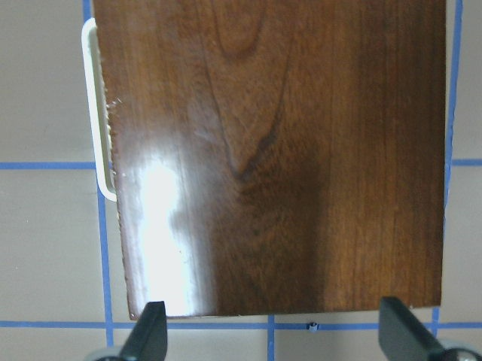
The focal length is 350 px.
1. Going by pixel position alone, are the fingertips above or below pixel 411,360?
above
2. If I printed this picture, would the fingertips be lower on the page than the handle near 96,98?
yes
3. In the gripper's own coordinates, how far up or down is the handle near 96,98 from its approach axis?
up: 0.119 m
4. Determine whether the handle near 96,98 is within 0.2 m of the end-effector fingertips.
no
